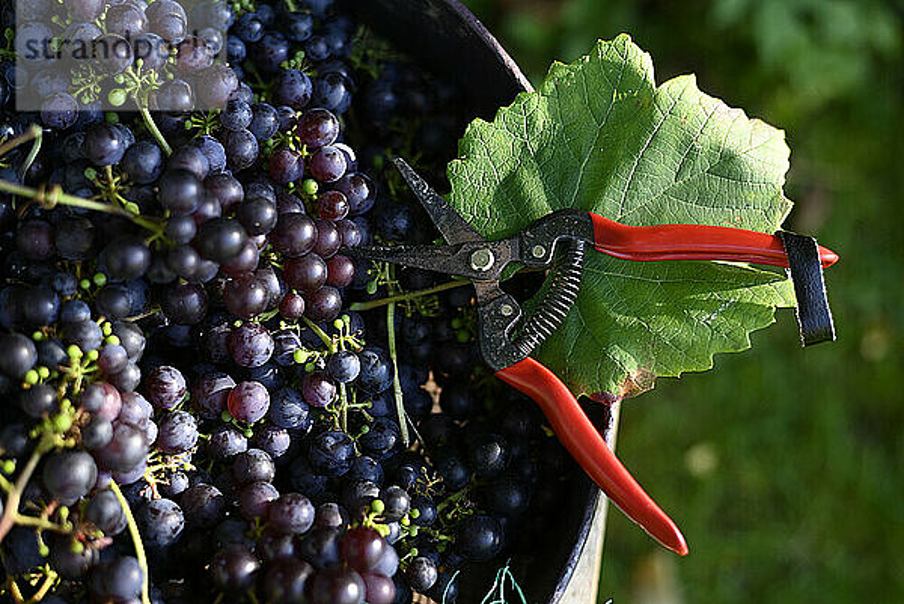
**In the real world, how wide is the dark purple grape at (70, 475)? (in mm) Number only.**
17

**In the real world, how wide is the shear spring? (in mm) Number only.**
11

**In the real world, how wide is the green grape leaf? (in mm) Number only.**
136

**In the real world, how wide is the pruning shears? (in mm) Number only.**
93

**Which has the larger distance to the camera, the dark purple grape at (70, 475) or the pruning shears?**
pruning shears

